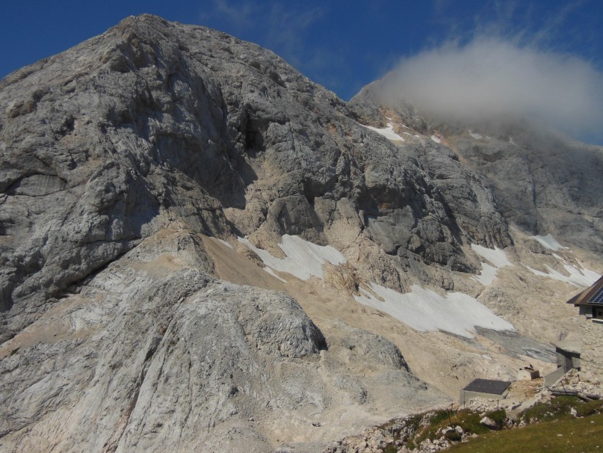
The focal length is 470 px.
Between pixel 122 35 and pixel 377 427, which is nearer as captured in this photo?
pixel 377 427

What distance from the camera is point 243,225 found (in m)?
56.7

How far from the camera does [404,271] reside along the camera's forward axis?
65.9 metres

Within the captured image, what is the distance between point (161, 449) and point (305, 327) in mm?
10973

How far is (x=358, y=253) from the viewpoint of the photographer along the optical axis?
62.7 meters

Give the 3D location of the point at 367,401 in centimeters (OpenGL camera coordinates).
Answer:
(342, -915, -2449)

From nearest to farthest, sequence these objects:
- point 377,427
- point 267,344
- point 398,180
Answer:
point 377,427, point 267,344, point 398,180

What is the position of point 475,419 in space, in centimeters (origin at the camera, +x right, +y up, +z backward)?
(681, -757, -1854)

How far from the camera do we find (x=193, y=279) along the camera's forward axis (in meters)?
32.3

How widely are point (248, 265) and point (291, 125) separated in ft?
107

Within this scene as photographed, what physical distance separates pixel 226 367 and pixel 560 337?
49638mm

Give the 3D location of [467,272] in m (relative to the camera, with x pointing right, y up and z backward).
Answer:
(25.80, -7.19, -74.23)

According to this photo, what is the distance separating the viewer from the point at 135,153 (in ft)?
153

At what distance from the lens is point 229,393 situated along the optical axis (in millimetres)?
23939

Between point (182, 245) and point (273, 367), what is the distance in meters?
15.8

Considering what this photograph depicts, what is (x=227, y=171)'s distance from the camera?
60.4m

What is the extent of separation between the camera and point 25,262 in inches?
1411

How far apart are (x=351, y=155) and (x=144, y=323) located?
175ft

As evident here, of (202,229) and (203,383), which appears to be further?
(202,229)

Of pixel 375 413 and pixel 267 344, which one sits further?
pixel 267 344

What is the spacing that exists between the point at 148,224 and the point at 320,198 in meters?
31.7

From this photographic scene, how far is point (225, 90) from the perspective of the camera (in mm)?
68486

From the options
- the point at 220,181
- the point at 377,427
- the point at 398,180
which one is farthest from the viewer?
the point at 398,180
